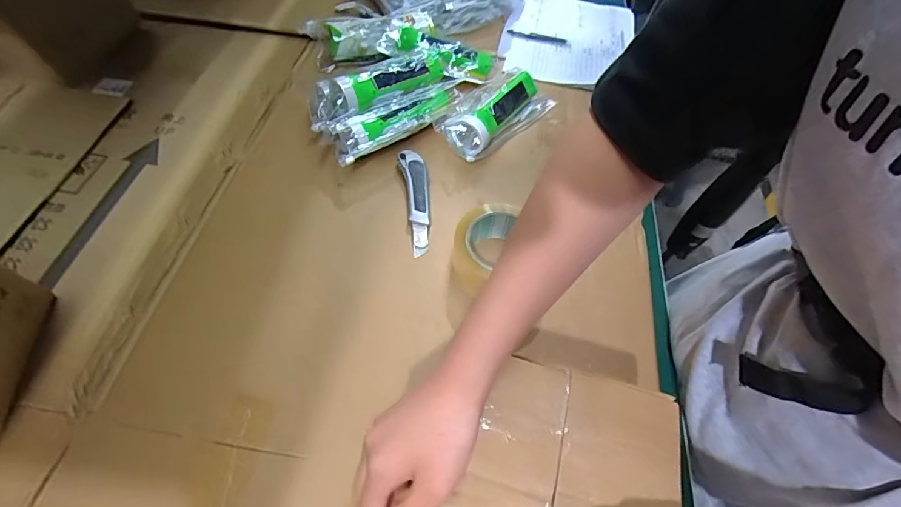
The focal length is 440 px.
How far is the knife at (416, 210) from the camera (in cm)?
56.7
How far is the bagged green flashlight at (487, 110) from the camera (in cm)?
64.3
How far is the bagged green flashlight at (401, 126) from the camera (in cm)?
61.3
